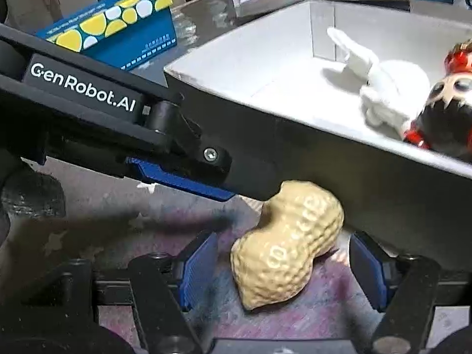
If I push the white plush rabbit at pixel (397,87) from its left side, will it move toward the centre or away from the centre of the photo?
away from the centre
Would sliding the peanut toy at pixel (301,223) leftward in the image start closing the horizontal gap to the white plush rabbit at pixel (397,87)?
no
